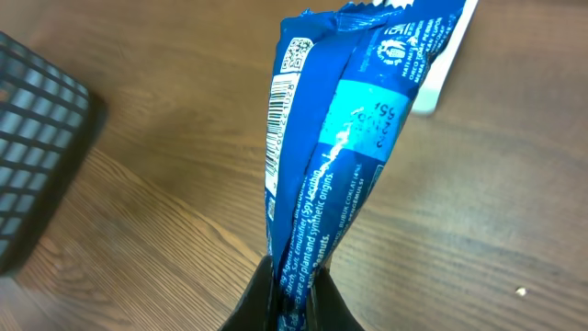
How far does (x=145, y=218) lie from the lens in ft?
1.37

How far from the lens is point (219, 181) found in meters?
0.39

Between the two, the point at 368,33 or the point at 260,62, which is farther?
the point at 260,62

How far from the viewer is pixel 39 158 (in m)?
0.43

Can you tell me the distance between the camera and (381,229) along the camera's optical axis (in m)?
0.30

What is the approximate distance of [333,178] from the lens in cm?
7.1

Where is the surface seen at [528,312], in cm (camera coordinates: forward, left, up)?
(24.5, -19.7, -12.3)

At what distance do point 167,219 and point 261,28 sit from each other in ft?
0.99

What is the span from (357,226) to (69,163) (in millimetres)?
464

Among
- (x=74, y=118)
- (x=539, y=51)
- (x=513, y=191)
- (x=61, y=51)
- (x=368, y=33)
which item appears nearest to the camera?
(x=368, y=33)

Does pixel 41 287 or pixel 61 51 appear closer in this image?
pixel 41 287

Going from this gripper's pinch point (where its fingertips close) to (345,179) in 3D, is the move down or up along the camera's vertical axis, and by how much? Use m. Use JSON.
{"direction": "up", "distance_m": 0.031}

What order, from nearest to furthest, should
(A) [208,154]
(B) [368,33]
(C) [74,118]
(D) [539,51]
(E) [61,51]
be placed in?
(B) [368,33]
(D) [539,51]
(A) [208,154]
(C) [74,118]
(E) [61,51]

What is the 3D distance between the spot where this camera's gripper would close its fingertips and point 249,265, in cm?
26.7

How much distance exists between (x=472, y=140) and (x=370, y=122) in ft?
0.92

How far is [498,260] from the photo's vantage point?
0.26 metres

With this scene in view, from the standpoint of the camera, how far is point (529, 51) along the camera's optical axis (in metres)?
0.30

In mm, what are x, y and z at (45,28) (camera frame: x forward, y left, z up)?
(675, 562, 311)

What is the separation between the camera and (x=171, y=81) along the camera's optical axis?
0.47m

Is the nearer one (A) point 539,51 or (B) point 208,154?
(A) point 539,51

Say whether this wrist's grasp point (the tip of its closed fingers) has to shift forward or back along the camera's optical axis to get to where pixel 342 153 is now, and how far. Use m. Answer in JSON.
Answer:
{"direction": "back", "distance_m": 0.025}

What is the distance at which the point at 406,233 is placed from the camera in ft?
0.96

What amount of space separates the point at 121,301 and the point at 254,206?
8.96 inches

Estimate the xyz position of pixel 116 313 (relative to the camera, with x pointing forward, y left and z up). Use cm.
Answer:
(39.3, 23.3, -19.9)

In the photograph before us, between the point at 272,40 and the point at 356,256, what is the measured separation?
30.8 centimetres

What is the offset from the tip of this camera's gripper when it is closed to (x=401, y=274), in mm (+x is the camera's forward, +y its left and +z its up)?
(191, -106, -72)
